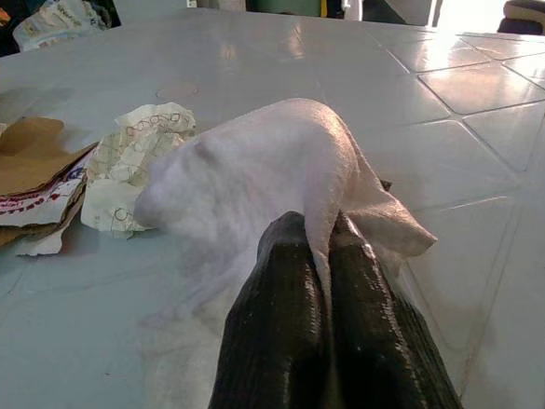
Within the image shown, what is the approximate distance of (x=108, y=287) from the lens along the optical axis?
20.4cm

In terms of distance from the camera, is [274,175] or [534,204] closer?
[274,175]

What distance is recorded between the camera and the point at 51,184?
273mm

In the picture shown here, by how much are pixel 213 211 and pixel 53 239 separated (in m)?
0.137

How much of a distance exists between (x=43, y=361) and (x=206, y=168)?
0.383 feet

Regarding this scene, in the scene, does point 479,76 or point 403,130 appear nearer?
point 403,130

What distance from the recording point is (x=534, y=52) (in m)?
0.464

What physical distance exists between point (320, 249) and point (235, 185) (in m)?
0.068

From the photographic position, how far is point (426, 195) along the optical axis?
25.0 centimetres

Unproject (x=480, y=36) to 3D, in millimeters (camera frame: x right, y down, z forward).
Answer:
(293, -237, 533)

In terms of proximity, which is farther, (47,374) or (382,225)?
(47,374)

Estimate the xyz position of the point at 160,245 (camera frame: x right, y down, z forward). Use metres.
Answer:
(-0.067, 0.024, 0.227)

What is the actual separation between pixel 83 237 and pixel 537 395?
245 mm

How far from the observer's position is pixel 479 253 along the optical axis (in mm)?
206

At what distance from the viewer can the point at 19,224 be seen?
0.236 meters

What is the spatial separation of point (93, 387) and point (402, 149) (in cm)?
25.6

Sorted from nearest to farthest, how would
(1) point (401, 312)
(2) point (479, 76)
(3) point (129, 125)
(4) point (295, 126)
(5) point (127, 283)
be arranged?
1. (1) point (401, 312)
2. (4) point (295, 126)
3. (5) point (127, 283)
4. (3) point (129, 125)
5. (2) point (479, 76)

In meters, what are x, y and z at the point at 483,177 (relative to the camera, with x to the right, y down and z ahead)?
(0.147, -0.019, 0.262)

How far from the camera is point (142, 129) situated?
0.276 meters

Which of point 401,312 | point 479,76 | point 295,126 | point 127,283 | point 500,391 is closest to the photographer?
point 401,312

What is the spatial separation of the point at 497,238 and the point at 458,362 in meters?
0.088

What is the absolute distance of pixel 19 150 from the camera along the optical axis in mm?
309

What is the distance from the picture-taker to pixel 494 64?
0.440m
